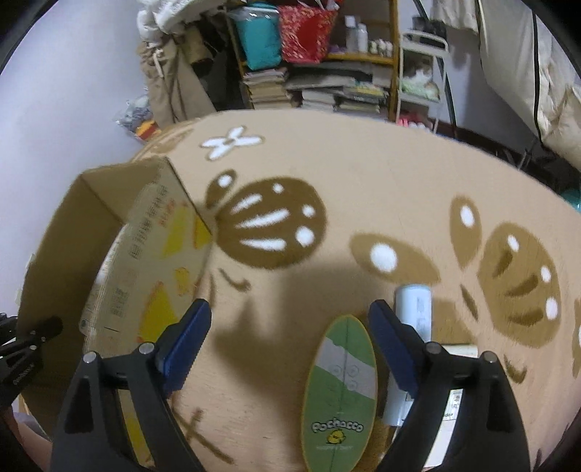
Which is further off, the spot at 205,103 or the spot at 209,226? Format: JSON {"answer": "spot at 205,103"}
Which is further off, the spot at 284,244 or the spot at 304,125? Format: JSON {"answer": "spot at 304,125"}
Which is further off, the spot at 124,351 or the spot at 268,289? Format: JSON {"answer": "spot at 268,289"}
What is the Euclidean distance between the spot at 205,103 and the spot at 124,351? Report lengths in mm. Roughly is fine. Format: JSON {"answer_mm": 1111}
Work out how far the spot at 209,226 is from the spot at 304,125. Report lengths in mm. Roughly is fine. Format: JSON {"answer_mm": 219}
